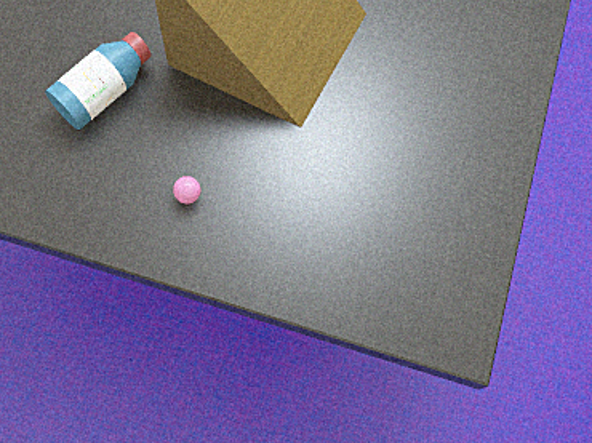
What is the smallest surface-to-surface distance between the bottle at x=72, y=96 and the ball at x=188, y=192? 106 millimetres
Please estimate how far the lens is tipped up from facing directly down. 21 degrees
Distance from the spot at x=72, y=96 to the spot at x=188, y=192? 141 millimetres
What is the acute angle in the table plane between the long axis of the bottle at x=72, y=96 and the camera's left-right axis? 47 degrees
